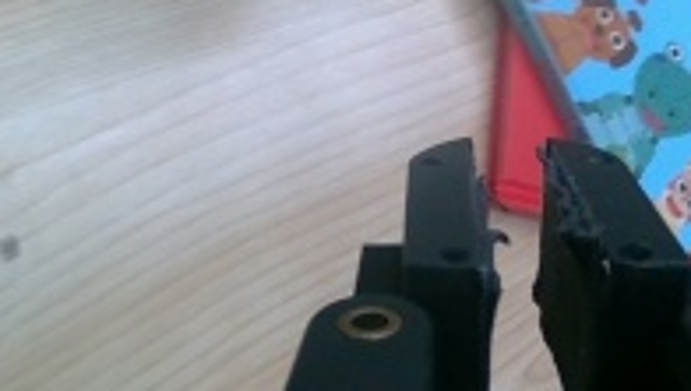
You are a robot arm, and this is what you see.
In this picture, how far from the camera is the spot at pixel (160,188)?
21.8 cm
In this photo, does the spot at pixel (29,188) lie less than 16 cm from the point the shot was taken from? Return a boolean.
False
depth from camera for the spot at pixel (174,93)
22.5 cm
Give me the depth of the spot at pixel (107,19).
22.3 cm
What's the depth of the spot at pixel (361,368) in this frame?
6.8 cm
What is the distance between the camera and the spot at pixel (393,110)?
24.7 cm
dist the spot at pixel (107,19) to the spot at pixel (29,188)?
5.2 cm
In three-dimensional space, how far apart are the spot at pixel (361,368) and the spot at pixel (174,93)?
17.1 cm
